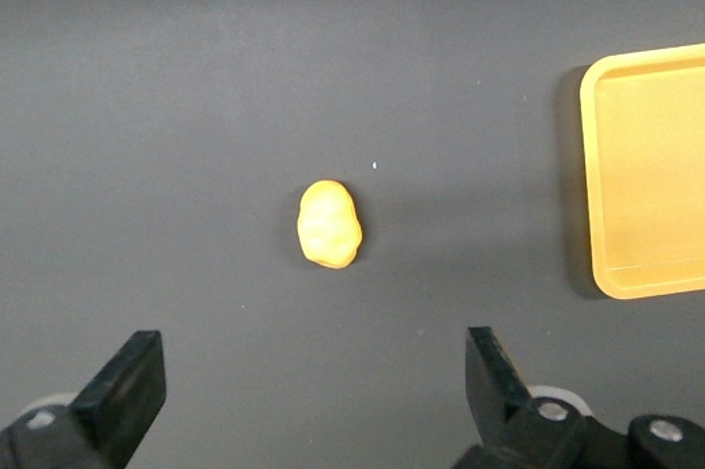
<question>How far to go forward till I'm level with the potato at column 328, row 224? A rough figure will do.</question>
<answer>374 millimeters</answer>
